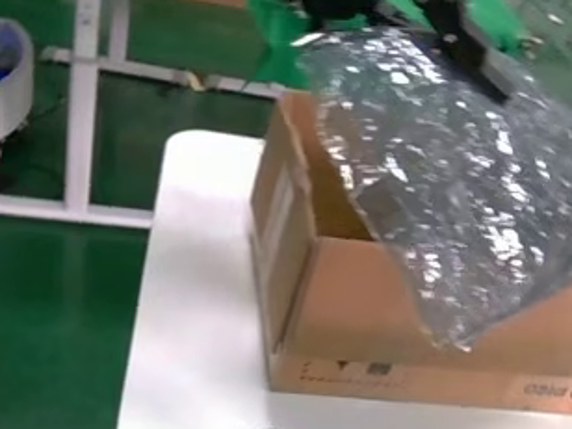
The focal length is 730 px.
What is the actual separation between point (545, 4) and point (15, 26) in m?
3.82

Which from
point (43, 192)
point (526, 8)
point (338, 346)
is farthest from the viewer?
point (526, 8)

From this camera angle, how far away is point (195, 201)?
840 millimetres

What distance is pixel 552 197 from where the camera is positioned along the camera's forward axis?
412 millimetres

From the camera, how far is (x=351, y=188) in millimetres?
369

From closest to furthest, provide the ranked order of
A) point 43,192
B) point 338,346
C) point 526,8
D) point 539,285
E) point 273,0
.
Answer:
point 539,285
point 338,346
point 273,0
point 43,192
point 526,8

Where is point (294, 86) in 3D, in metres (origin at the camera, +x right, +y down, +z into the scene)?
(0.015, -0.266, 1.560)

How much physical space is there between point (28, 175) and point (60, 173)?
9.0cm

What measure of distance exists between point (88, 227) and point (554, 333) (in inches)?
59.12

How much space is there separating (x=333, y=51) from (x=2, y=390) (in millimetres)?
1254

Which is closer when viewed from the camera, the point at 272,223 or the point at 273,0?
the point at 272,223

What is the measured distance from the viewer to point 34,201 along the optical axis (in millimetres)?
1879

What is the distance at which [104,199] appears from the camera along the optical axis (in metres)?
2.04

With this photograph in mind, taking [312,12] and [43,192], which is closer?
[312,12]

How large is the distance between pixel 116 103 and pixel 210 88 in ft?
1.34

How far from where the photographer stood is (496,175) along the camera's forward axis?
39.6 centimetres

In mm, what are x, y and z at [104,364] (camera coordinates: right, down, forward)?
(-389, 323, 1520)

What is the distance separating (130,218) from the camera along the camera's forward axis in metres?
1.93

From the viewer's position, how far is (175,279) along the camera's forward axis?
71.5cm

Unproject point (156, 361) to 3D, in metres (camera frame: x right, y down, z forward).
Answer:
(-0.112, 0.127, 0.617)

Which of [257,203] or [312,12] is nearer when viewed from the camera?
[312,12]

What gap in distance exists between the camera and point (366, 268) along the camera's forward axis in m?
0.54

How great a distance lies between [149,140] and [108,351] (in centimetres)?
98.0
